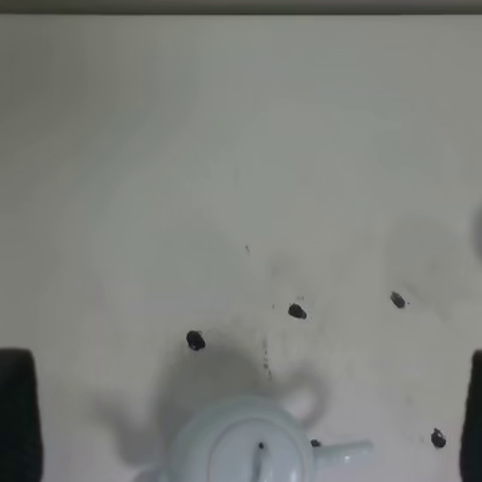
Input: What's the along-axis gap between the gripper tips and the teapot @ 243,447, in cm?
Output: ~19.7 centimeters.
